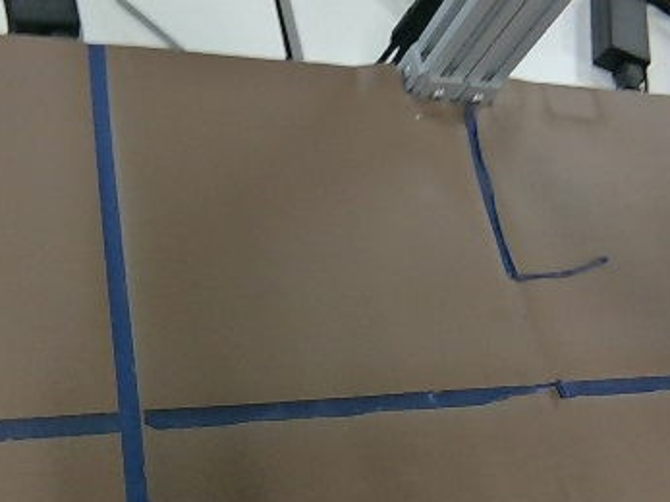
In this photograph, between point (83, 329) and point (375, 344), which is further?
point (375, 344)

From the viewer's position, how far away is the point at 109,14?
63.9 cm

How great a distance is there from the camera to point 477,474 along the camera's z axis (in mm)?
490

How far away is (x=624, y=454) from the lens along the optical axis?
532 millimetres

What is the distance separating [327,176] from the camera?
1.793 feet

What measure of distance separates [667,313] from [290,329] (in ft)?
0.882

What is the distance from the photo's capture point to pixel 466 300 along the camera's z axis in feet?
1.781

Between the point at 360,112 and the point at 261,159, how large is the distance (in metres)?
0.084

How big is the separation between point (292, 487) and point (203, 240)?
0.463ft

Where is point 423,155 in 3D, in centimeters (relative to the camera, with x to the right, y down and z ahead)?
(5.8, -6.3, 58.4)

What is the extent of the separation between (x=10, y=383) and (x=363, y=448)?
18.0cm

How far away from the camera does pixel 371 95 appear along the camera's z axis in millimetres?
592

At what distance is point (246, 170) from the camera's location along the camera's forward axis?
52.6cm

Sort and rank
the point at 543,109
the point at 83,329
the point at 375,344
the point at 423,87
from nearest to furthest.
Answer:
1. the point at 83,329
2. the point at 375,344
3. the point at 423,87
4. the point at 543,109

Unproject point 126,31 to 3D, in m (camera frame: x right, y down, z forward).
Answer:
(-0.150, -0.158, 0.637)

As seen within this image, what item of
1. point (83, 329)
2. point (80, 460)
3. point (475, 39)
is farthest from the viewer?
point (475, 39)

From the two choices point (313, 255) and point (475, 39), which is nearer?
point (313, 255)

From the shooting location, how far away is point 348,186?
21.62 inches

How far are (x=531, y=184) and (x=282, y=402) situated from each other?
0.249 m

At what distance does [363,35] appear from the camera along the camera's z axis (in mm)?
730

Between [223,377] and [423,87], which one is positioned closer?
[223,377]

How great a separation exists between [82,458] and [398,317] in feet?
0.635

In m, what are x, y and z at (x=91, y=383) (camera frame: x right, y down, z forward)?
(-0.118, 0.064, 0.434)
